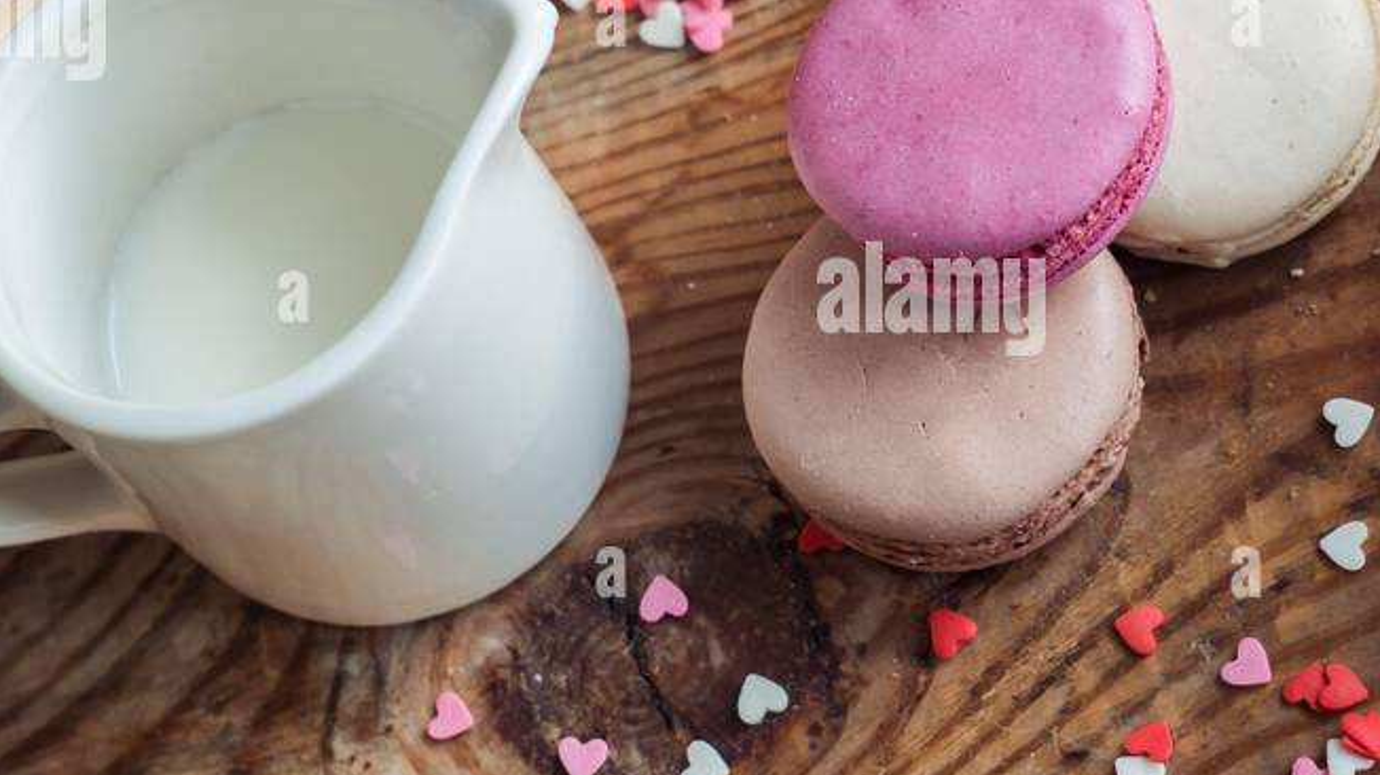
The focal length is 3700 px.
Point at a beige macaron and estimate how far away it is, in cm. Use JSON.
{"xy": [1251, 73], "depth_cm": 47.0}
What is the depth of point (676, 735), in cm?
48.1
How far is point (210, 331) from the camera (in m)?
0.455
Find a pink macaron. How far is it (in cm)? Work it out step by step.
Location: (985, 94)
Endpoints: (790, 145), (1158, 47)
Span in pixels = √((1158 - 790)² + (145 - 47)²) = 381 px
Real span ≈ 4.5 cm
Depth = focal length · real span / span in pixels = 3700 · 4.5 / 381 = 43.7 cm
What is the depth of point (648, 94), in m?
0.498
